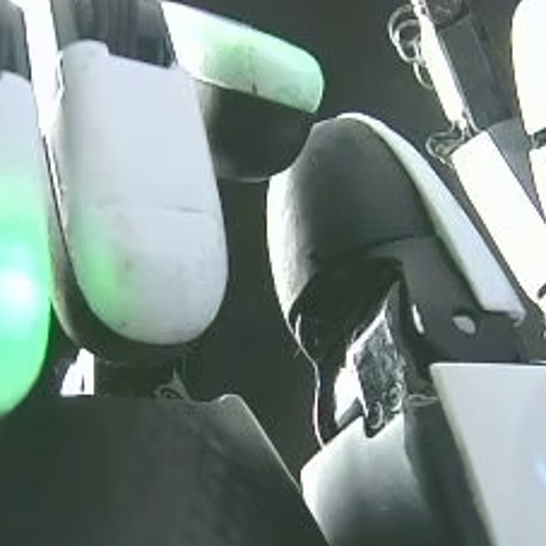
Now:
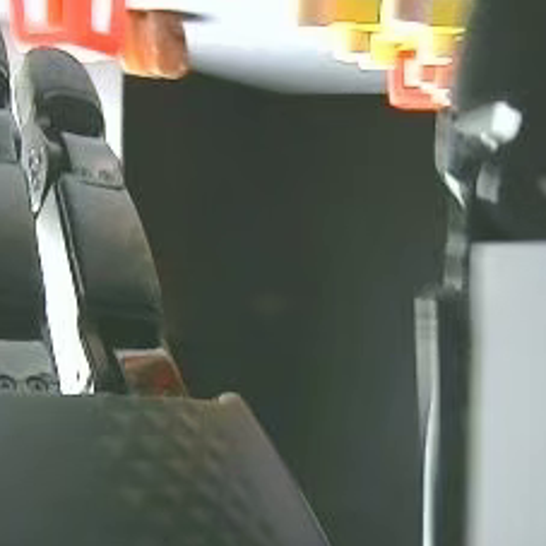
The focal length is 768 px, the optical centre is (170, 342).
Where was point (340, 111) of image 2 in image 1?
out of view
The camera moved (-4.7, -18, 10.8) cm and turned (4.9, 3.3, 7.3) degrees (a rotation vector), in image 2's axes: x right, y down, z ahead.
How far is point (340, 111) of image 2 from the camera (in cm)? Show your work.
Match in image 1: out of view, so can't triangulate
Depth by eye ≈ 61.3 cm
